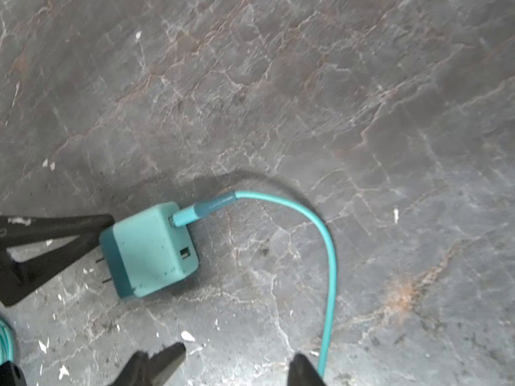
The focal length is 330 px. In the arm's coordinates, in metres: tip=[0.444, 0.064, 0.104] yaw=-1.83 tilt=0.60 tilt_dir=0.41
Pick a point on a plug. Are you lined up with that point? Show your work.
Plug: pixel (150, 256)
Going straight down, the gripper lands at: (280, 276)
Gap right in the image ~ -0.066 m
Gap up in the image ~ 0.009 m
Image right, in the arm's axes = (cos(yaw), sin(yaw)) = (cos(-1.83), sin(-1.83)) = (-0.256, -0.967)
Image up, in the arm's axes = (-sin(yaw), cos(yaw)) = (0.967, -0.256)
Move = gap right * image right + gap up * image up = -0.066 * (-0.256, -0.967) + 0.009 * (0.967, -0.256) = (0.026, 0.062) m
Target = tip + move = (0.444, 0.064) + (0.026, 0.062) = (0.470, 0.126) m
Length of the move = sqrt(0.026**2 + 0.062**2) = 0.067 m
Lined up (within 0.02 m)? 0.067 >= 0.02, so no
